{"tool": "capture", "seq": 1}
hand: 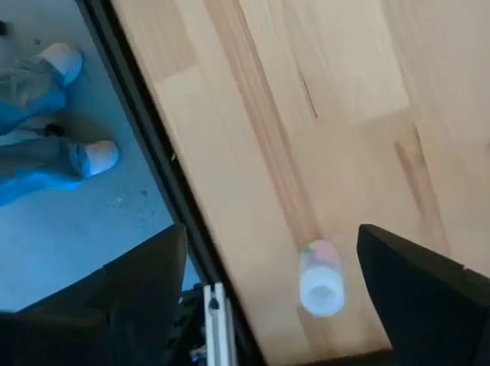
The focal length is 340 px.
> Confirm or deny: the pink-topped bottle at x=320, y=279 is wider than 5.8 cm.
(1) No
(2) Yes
1
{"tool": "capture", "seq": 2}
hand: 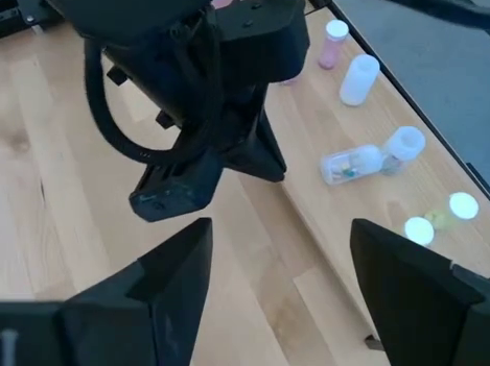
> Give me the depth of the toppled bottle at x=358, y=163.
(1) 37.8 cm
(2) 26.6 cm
1
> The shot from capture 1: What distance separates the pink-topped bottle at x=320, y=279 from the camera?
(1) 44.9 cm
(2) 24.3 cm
2
